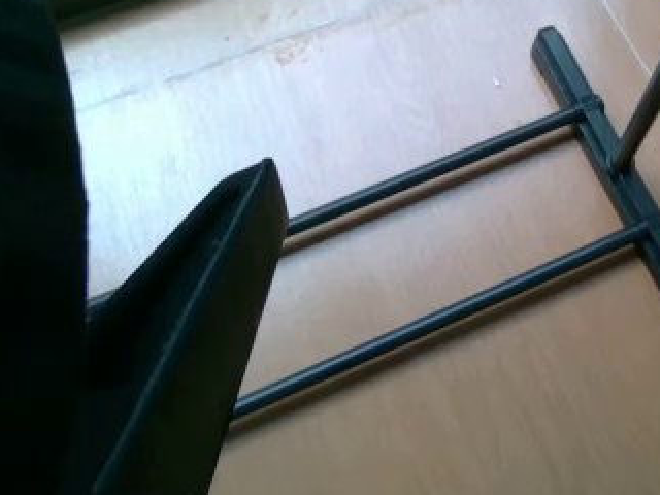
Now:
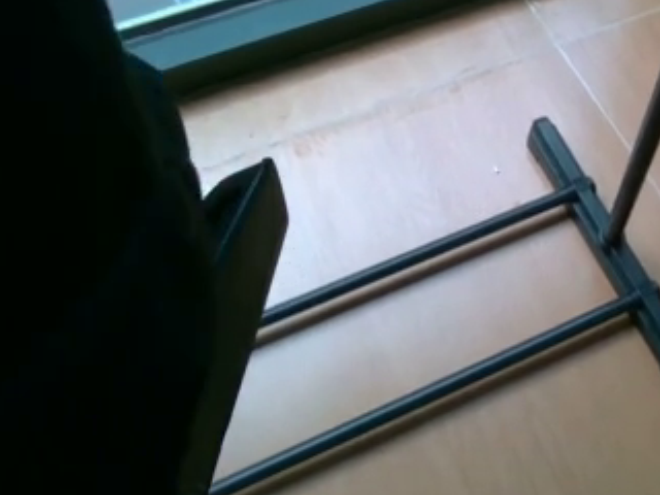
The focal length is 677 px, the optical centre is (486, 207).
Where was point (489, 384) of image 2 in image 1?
[486, 316]
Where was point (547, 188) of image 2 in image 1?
[551, 106]
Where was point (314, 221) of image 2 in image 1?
[298, 135]
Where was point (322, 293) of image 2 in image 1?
[312, 217]
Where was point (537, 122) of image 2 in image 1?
[542, 31]
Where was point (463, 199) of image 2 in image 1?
[460, 115]
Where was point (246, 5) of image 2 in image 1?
out of view
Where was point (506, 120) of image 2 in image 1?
[508, 27]
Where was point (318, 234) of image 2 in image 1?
[302, 149]
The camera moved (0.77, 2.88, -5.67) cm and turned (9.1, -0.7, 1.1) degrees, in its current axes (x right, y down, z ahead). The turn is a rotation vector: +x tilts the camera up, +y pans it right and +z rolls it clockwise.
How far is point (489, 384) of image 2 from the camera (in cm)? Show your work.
Match in image 1: (486, 316)
Lens distortion: small
Without the rotation = (486, 316) rotated by (-9.1, 0.7, -1.1) degrees = (498, 430)
Disparity in y = 430 - 384 = 46 px
Pixels from centre = 430 - 207 = 223 px
Depth = (focal length * move down - pixels from centre * move ahead) / disparity = (677 * 2.88 - 223 * (-5.67)) / 46 = (1949.76 - (-1264.41)) / 46 = 3214.17 / 46 = 69.9 cm
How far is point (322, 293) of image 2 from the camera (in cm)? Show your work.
Match in image 1: (312, 217)
Lens distortion: small
Without the rotation = (312, 217) rotated by (-9.1, 0.7, -1.1) degrees = (319, 329)
Disparity in y = 329 - 293 = 36 px
Pixels from centre = 329 - 207 = 122 px
Depth = (focal length * move down - pixels from centre * move ahead) / disparity = (677 * 2.88 - 122 * (-5.67)) / 36 = (1949.76 - (-691.74)) / 36 = 2641.5 / 36 = 73.4 cm
